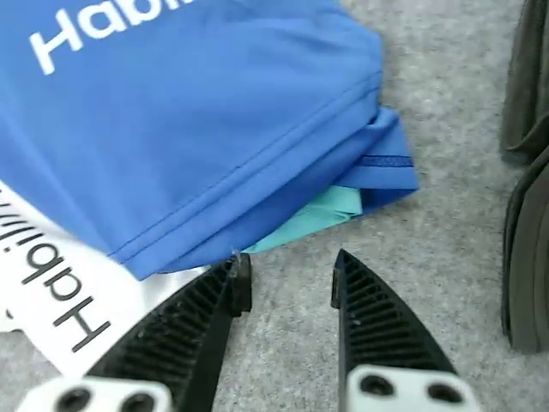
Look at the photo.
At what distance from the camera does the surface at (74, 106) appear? The surface at (74, 106) sits about 14.7 cm away.
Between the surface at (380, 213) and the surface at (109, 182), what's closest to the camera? Should be the surface at (109, 182).
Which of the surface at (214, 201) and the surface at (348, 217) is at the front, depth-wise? the surface at (214, 201)
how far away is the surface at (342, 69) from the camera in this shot Somewhere near 15.2 cm.
